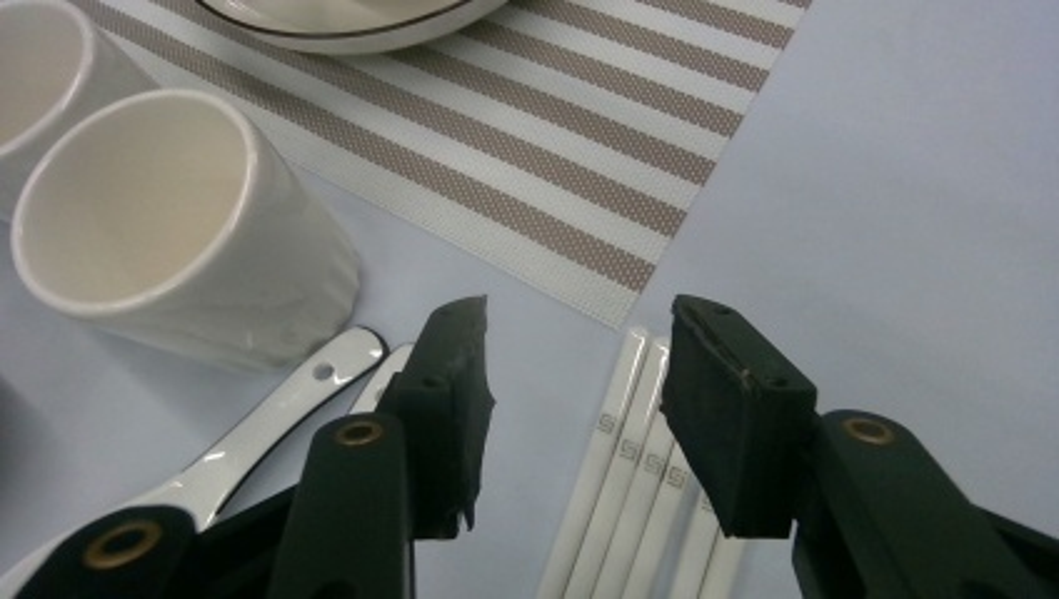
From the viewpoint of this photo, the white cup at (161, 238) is 16.1 centimeters away.
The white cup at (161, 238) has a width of 5.6 centimeters.
